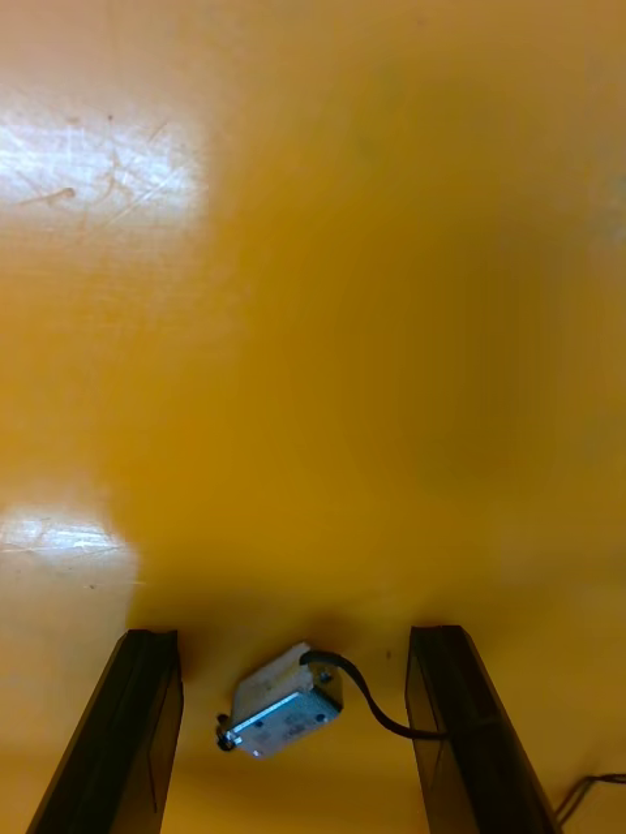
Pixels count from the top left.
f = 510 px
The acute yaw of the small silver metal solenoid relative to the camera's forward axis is 56 degrees.
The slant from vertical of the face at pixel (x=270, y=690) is 6 degrees.
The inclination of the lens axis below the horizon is 67 degrees.
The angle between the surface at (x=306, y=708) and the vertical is 87 degrees.
